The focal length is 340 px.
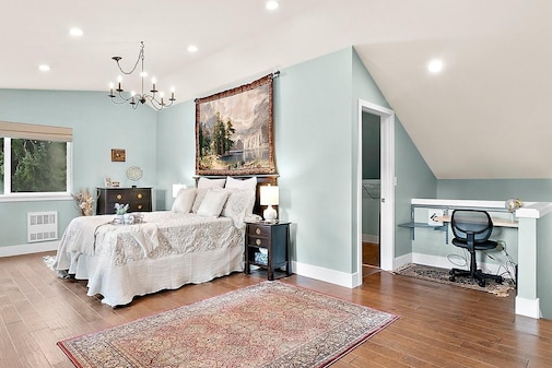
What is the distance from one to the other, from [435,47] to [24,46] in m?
4.34

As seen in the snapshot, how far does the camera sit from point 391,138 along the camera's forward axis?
4638mm

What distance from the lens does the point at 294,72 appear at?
14.6 feet

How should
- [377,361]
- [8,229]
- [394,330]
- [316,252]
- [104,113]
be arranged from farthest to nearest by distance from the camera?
[104,113] > [8,229] > [316,252] > [394,330] > [377,361]

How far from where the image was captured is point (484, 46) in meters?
3.39

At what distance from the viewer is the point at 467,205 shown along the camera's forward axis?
15.6 feet

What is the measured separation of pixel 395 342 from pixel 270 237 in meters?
1.93

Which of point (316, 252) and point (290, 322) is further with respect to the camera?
point (316, 252)

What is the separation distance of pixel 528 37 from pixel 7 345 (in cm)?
489

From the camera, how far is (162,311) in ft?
9.95

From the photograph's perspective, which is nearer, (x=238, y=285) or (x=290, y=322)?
(x=290, y=322)

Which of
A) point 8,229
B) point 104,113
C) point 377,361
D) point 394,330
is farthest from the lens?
point 104,113

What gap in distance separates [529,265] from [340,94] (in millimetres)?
2456

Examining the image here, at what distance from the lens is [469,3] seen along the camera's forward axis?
3.06 meters

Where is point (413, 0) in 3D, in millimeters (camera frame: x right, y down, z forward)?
(1216, -1626, 3178)

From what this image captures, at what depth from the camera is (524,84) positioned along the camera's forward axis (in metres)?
3.58

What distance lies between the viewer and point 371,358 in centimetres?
226

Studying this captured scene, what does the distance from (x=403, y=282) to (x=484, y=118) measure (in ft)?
6.98

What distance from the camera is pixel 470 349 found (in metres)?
2.39

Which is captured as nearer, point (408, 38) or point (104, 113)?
point (408, 38)

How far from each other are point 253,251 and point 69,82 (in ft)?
12.9

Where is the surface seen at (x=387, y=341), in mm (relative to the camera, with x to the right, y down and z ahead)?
(815, 1160, 2510)

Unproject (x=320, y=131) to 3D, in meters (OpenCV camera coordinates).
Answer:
(0.53, -0.62, 4.15)
